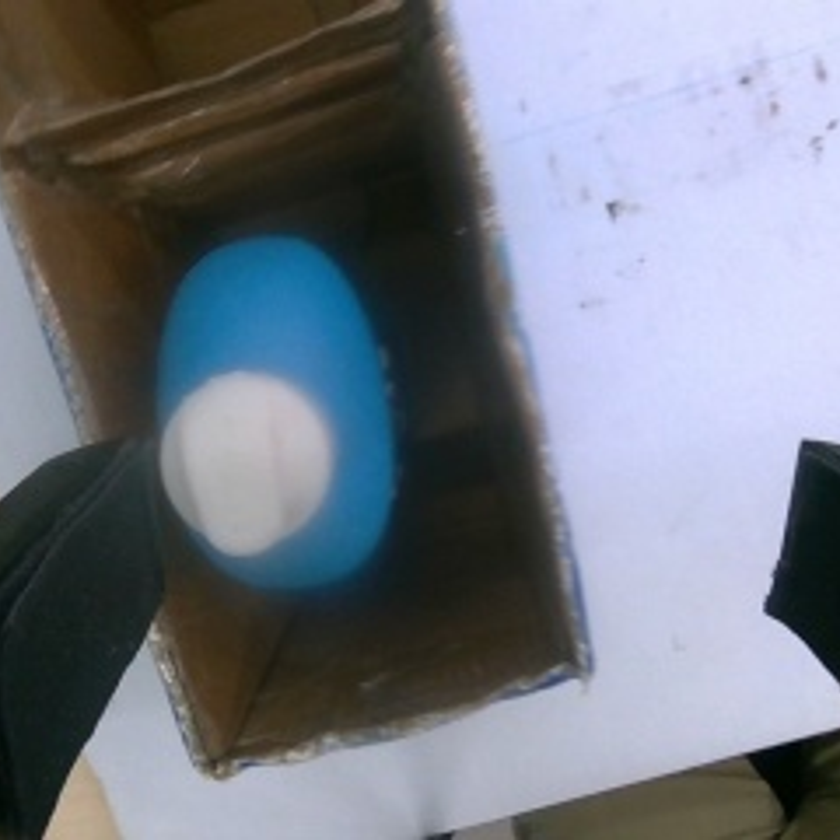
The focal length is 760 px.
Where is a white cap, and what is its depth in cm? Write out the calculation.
Location: (246, 446)
Endpoints: (186, 398), (307, 519)
Apparent size = sqrt((307 - 186)^2 + (519 - 398)^2) = 171 px
Real size: about 3.2 cm
Distance from the camera = focal length * real size / apparent size = 760 * 3.2 / 171 = 14.2 cm
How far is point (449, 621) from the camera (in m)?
0.225
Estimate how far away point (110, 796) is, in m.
0.359
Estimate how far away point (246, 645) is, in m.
0.224
